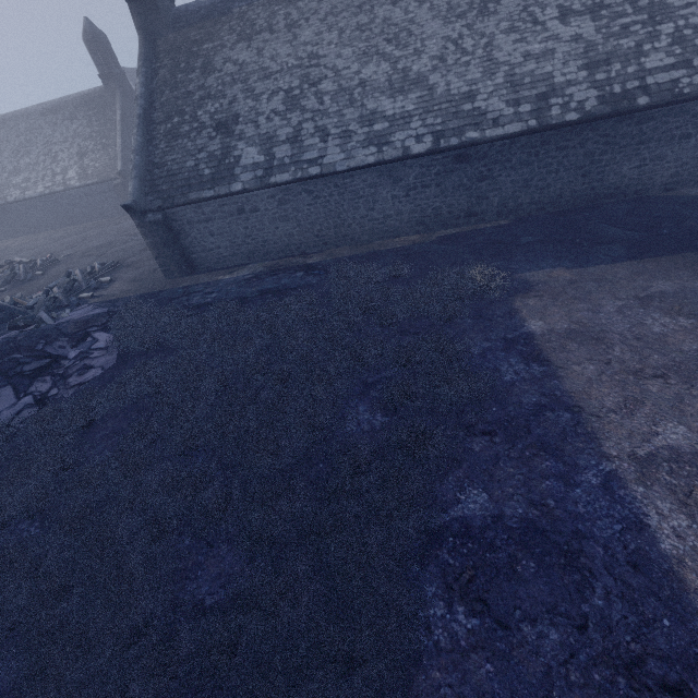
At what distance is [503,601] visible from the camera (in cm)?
420

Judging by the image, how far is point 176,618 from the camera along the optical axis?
4746 millimetres

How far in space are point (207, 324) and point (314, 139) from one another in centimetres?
783

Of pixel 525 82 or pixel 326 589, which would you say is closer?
pixel 326 589

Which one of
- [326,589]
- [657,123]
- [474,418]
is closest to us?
[326,589]

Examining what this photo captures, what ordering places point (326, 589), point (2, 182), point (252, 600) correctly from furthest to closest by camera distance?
1. point (2, 182)
2. point (252, 600)
3. point (326, 589)

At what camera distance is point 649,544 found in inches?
171

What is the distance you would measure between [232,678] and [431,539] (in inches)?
113

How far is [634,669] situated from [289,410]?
225 inches

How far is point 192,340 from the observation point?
9.95 m

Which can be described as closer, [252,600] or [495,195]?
[252,600]

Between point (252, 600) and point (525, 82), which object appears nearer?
point (252, 600)

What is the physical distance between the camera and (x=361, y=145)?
12.4 metres

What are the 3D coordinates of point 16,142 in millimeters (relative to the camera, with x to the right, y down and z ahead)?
(-29692, -18478, 31203)

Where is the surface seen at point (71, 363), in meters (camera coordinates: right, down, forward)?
(-8.53, 0.45, 10.73)

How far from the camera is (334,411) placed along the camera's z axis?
6.92 meters

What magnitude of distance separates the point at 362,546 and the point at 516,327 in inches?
235

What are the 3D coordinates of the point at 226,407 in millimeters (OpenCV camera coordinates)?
(-2634, 1253, 7492)

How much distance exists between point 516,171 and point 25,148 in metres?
40.7

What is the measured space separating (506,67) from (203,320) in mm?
13131

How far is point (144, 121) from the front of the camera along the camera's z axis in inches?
560

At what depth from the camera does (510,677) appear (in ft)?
12.1

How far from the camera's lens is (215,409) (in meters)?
7.55
